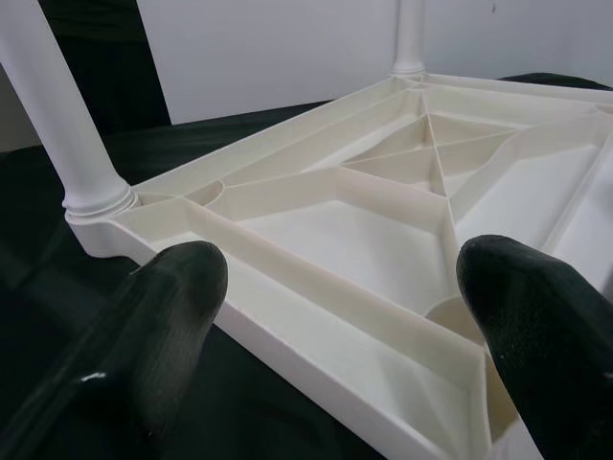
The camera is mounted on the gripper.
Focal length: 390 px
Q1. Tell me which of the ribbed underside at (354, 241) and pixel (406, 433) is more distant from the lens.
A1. ribbed underside at (354, 241)

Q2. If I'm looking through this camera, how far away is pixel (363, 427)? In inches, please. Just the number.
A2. 4.8

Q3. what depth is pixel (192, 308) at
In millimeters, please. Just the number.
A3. 78

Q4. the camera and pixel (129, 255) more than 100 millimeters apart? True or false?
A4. true

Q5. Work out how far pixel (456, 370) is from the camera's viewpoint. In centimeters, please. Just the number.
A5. 13.8

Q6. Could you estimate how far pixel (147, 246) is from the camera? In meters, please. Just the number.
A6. 0.201

